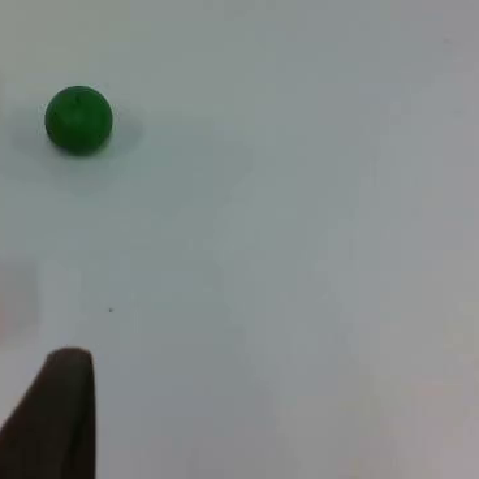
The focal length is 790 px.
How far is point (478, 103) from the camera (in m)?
0.56
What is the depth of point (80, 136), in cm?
50.2
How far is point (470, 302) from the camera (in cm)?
45.4
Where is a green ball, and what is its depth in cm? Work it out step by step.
Pixel: (80, 115)
Edges: (54, 95), (102, 143)
Size in pixels = √((102 - 54)² + (143 - 95)²) = 68 px
Real size ≈ 4.3 cm
Depth = focal length · real size / size in pixels = 790 · 4.3 / 68 = 50.0 cm
